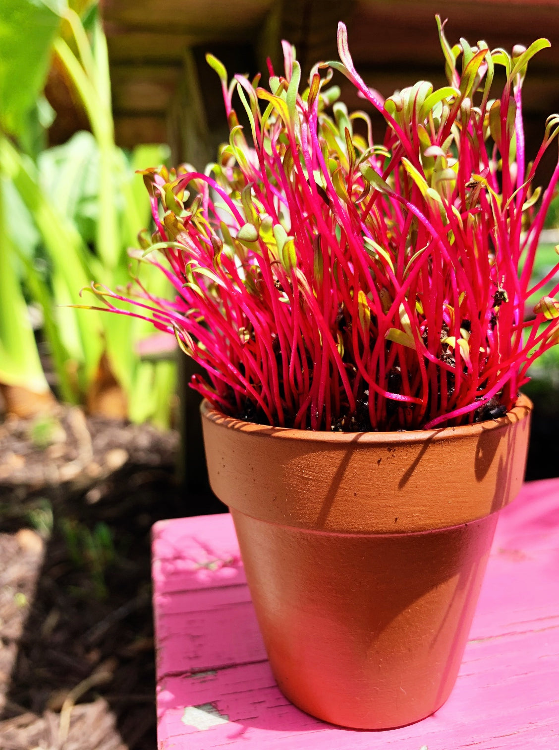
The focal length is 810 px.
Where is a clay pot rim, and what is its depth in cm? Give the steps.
Position in the image: (368, 436)
Opposite edges: (204, 417), (528, 413)
Apparent size = √((528 - 204)² + (417 - 413)²) = 324 px
True size ≈ 9.1 cm
Distance = focal length × true size / apparent size = 810 × 9.1 / 324 = 22.8 cm
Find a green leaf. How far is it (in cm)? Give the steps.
Position in the image: (293, 92)
Opposite edges: (291, 124), (296, 60)
Apparent size = √((296 - 291)² + (124 - 60)²) = 64 px
True size ≈ 1.6 cm
Distance = focal length × true size / apparent size = 810 × 1.6 / 64 = 20.2 cm
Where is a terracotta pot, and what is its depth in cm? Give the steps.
Position in the image: (365, 554)
Opposite edges: (359, 727), (370, 433)
Apparent size = √((370 - 359)² + (727 - 433)²) = 294 px
True size ≈ 8.7 cm
Distance = focal length × true size / apparent size = 810 × 8.7 / 294 = 24.0 cm
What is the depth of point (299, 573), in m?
0.243
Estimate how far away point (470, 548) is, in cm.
24.4
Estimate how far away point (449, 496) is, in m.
0.229
